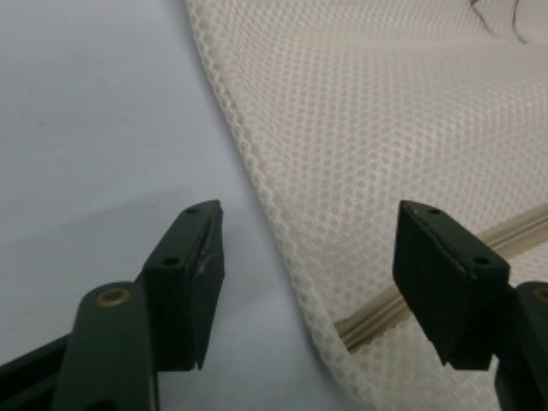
1. Taking 130 mm as the threshold, is pixel (410, 84) beyond it from the camera? Answer yes or no.
yes
2. Please tell me whether pixel (141, 74) or pixel (249, 381) is farther from the camera.
Farther: pixel (141, 74)
3. Estimate the camera's range to pixel (405, 235). Report lengths in millimetres.
It's roughly 92 mm from the lens.
4. Tell me the distance between the camera and pixel (394, 382). Report lengths in millimetres.
Pixel (394, 382) sits about 116 mm away.
5. Please report the distance between the lens and pixel (459, 317). Report lengths in millimetres.
Estimated at 71 mm.
6. Pixel (459, 317) from pixel (394, 382), distance in millimetres?
Somewhere around 57 mm.
